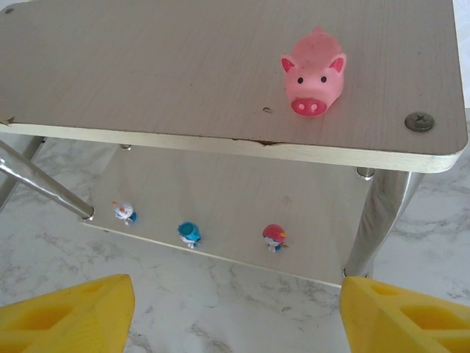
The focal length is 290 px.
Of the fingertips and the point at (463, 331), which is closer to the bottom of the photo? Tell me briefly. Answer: The point at (463, 331) is closer to the bottom edge than the fingertips.
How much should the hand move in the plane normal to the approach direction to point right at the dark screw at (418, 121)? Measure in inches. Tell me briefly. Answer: Shift 3.4 in right and 1.5 in up.
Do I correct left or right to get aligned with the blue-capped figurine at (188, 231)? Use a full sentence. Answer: To center on the blue-capped figurine at (188, 231), the arm must translate left.
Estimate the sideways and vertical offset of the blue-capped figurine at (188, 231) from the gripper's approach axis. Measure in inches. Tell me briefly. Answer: Move 2.8 in left and 6.7 in down.
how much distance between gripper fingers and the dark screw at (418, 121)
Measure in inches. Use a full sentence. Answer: The gap from the gripper tips to the dark screw at (418, 121) is around 4.6 in.
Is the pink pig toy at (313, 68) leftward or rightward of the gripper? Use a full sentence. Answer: To line up with the pink pig toy at (313, 68), the gripper must shift right.
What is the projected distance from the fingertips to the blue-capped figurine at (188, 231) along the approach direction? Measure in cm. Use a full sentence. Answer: The forward distance from the fingertips along the tool axis to the blue-capped figurine at (188, 231) is 27.5 cm.
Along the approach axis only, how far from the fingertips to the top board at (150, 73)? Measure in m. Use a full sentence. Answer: Along the tool axis, the top board at (150, 73) sits beyond the tool tip by 0.163 m.
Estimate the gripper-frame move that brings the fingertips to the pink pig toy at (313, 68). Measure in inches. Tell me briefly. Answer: Go 1.5 in right, 2.4 in up and 3.2 in forward.
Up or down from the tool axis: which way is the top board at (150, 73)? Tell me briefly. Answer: Move the gripper up.
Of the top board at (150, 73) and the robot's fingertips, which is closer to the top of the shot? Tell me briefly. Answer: The top board at (150, 73) is closer to the top edge than the robot's fingertips.
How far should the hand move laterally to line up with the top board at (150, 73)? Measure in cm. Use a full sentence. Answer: The lateral offset of the top board at (150, 73) from the gripper fingertips is 6.6 cm left.
